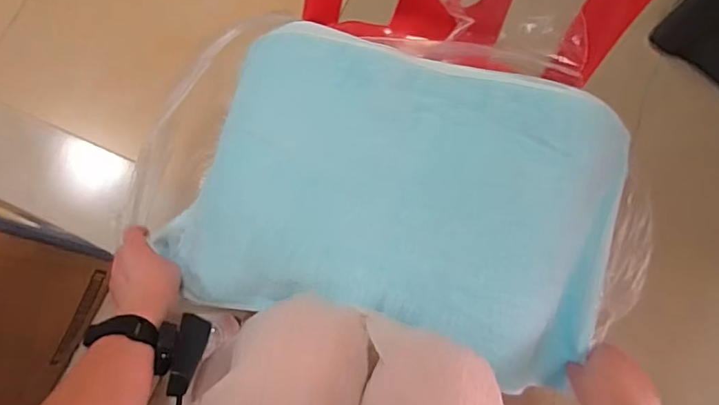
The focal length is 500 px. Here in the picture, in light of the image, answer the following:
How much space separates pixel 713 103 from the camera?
38.60 inches

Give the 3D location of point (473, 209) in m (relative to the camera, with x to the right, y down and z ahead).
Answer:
(0.115, 0.007, 0.524)

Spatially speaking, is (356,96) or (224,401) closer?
(224,401)

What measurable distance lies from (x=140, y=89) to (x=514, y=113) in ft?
2.337

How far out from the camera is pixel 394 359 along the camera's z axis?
42.1cm

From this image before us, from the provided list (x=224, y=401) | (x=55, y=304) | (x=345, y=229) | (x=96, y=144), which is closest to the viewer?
(x=224, y=401)

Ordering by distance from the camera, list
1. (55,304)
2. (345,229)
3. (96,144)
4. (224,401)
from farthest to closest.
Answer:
1. (96,144)
2. (55,304)
3. (345,229)
4. (224,401)

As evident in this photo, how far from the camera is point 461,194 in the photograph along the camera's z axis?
52.9 cm

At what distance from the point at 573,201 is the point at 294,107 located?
320mm

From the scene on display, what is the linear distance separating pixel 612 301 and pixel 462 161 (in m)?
0.345

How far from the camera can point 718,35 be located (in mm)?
888

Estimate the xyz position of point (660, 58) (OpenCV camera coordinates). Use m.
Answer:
(0.552, -0.266, 0.961)

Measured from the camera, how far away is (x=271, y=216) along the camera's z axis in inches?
20.24

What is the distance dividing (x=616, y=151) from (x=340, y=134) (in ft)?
1.052

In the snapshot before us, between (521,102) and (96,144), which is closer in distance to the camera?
(521,102)

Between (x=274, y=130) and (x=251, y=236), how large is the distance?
11.5 centimetres

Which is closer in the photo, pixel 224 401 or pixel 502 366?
pixel 224 401

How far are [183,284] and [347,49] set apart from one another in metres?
0.327

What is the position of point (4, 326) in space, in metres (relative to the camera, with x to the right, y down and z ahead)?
(-0.452, 0.157, 0.606)

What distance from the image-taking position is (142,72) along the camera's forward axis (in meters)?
0.934

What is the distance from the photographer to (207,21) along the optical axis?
92.1 centimetres

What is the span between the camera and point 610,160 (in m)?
0.592

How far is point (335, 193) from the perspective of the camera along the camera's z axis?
0.529 metres
